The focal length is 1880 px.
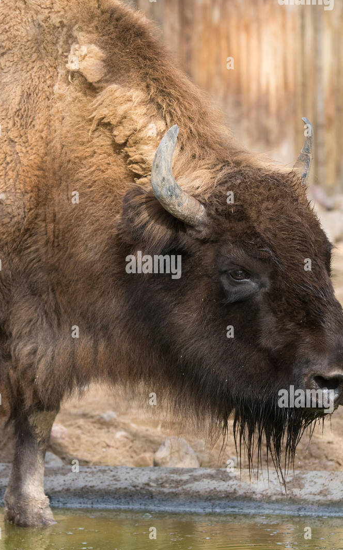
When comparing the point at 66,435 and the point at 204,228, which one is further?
the point at 66,435

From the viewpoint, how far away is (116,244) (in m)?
9.69

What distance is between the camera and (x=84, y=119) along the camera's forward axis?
10.0 m

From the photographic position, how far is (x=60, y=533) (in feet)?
34.7

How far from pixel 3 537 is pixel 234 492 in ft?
5.45

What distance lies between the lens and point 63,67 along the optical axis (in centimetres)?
1020

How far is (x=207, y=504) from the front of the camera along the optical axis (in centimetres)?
1147

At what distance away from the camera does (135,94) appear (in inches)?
388

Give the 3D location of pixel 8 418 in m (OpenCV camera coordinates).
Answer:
(-0.98, 0.86, 11.27)

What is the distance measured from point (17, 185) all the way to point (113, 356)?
1.07 m

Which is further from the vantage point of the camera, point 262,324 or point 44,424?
point 44,424

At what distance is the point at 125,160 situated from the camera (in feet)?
32.3

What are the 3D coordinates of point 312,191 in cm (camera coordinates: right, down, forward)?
(214, -127, 2866)

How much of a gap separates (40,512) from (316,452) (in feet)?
9.19

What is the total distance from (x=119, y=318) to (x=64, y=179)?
0.79m

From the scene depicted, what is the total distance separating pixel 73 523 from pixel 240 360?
230cm

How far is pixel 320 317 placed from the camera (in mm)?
8568

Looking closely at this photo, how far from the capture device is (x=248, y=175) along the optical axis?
30.6ft

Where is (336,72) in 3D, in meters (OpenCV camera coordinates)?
(2.55, -3.15, 29.27)

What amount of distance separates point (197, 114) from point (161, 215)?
3.15 feet

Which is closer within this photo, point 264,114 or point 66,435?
point 66,435

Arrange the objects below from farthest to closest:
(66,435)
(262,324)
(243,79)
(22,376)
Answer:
(243,79)
(66,435)
(22,376)
(262,324)

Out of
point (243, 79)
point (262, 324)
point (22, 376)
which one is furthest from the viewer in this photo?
point (243, 79)
